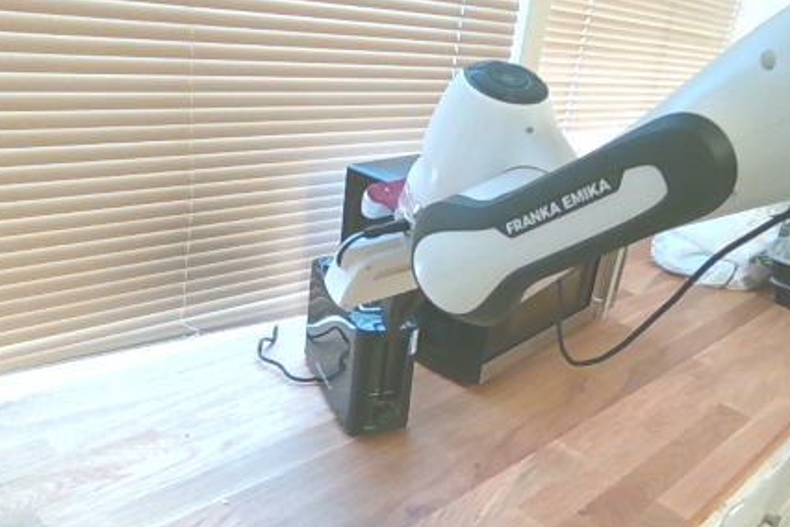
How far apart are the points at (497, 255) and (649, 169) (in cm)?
12.2
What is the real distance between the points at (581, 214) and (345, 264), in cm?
28.0
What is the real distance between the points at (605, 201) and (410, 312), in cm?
39.6
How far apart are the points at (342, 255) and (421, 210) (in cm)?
8.1
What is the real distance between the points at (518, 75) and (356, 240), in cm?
19.5
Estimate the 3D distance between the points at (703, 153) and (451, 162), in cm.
24.1
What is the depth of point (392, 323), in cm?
80.5
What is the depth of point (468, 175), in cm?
60.0
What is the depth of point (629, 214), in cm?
43.7
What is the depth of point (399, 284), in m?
0.724
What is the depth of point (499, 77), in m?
0.574
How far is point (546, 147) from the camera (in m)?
0.570
